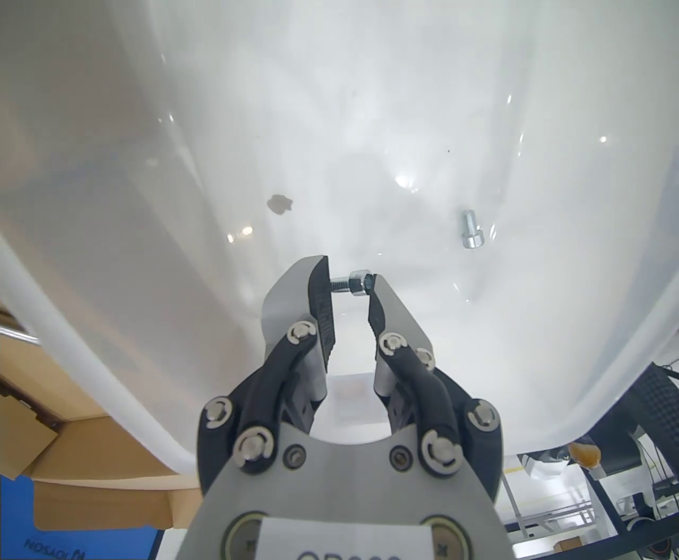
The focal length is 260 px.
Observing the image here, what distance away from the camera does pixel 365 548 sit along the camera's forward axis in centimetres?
4.6

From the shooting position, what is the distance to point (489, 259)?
0.560ft

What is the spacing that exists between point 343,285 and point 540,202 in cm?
13.3

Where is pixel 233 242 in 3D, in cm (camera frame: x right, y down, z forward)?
(-6.2, -2.5, 15.6)

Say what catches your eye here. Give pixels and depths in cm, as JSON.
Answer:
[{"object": "small bolt", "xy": [355, 283], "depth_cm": 12.7}]

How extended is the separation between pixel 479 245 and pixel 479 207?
2.7 cm

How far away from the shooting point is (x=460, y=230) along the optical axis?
15.9 centimetres

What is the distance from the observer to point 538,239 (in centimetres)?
16.3

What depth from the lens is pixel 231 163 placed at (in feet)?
0.44

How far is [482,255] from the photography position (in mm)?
169

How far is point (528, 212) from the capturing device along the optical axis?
0.15 meters

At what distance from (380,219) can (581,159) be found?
0.12 metres

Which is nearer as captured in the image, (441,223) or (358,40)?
(358,40)

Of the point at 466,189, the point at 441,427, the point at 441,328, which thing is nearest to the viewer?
the point at 441,427

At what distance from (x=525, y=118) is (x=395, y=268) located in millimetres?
106

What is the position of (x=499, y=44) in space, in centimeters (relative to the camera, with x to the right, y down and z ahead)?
(7.6, -11.0, 10.7)

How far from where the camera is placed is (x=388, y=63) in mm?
111

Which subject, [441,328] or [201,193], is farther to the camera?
[441,328]
